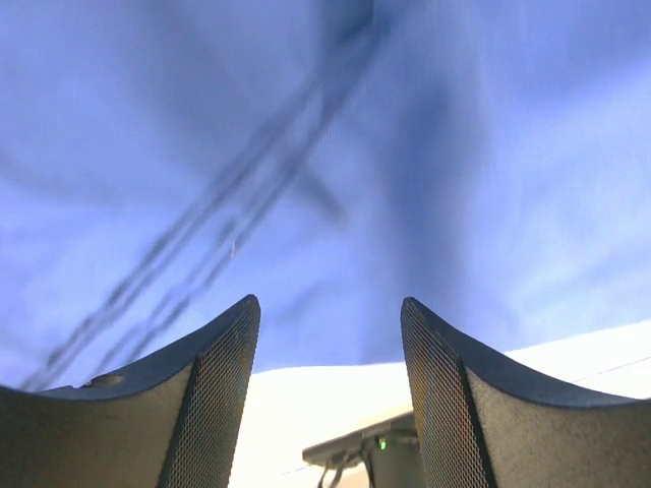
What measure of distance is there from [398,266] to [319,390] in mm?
173

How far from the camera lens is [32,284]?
202mm

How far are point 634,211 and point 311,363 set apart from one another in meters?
0.23

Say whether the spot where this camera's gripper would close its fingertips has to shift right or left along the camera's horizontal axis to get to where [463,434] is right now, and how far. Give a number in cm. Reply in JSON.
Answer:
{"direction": "right", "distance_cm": 2.7}

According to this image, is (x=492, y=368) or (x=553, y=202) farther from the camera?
(x=553, y=202)

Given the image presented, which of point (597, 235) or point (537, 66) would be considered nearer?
point (537, 66)

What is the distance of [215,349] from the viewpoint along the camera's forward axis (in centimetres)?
9.3

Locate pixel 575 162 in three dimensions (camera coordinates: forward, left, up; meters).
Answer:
(0.184, -0.114, 0.040)

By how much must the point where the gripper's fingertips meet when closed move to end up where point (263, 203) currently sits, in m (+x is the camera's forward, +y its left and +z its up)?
(0.034, 0.030, 0.040)

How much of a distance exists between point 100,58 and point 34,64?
2.1cm

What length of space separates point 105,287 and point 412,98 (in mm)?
181

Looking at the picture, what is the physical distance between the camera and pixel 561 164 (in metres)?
0.18

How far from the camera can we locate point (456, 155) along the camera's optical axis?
0.17 metres

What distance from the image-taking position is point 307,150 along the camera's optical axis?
0.542 feet

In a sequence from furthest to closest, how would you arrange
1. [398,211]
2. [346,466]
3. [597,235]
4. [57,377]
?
[346,466] → [57,377] → [597,235] → [398,211]

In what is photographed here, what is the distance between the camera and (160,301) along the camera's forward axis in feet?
0.74

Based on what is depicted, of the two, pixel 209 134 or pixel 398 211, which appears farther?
pixel 398 211

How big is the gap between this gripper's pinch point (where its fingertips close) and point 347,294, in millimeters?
92

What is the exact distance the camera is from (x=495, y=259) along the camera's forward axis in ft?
0.76

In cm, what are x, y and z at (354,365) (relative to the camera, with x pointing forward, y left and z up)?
(30.6, -1.7, -9.2)

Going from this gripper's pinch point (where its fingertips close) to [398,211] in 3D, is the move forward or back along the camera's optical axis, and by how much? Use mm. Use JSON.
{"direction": "forward", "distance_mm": 46}

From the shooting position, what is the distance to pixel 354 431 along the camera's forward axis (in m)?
0.43

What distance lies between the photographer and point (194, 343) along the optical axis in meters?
0.10

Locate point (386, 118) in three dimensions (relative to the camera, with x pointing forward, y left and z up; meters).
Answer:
(0.158, -0.021, 0.051)

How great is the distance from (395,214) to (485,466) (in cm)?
14.0

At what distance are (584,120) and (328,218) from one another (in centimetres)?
12.0

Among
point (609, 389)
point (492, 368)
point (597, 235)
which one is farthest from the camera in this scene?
point (609, 389)
